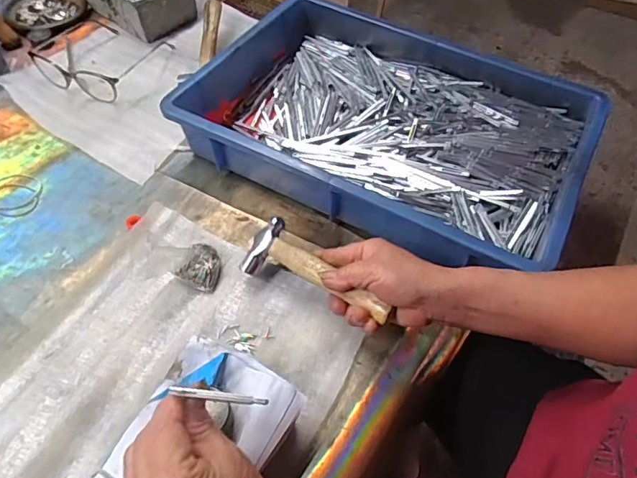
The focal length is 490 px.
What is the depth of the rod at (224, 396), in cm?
29.4
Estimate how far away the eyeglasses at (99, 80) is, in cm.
67.7
